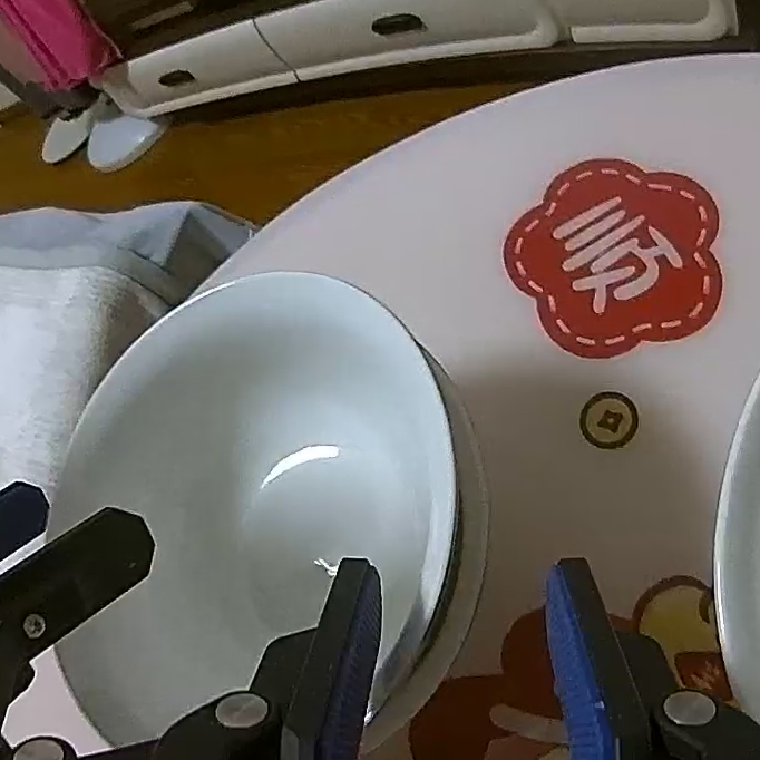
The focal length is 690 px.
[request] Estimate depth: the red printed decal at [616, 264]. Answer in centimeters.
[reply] It's about 20.7 centimeters away.
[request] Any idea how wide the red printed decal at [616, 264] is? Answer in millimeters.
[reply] Around 68 millimeters, I'd say.
